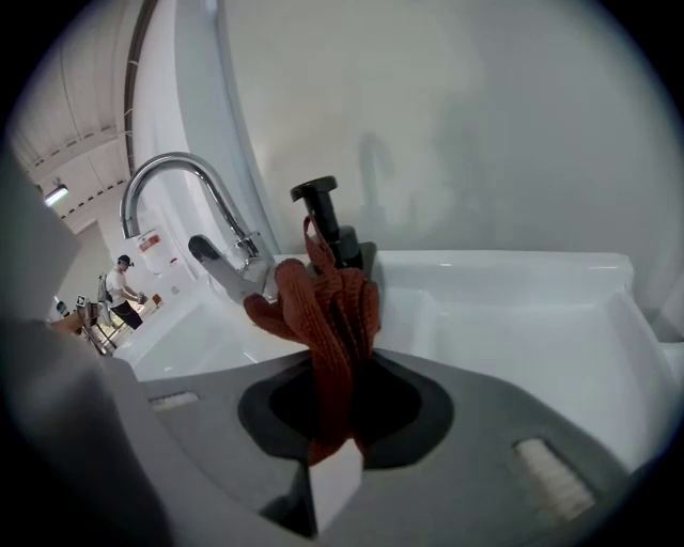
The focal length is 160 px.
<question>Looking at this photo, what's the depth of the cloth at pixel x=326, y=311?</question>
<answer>about 8.1 cm</answer>
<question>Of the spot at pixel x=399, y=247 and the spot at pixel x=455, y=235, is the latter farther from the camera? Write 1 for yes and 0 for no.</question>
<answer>0</answer>
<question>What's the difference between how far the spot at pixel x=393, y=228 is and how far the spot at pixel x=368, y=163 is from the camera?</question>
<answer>about 4.8 cm</answer>
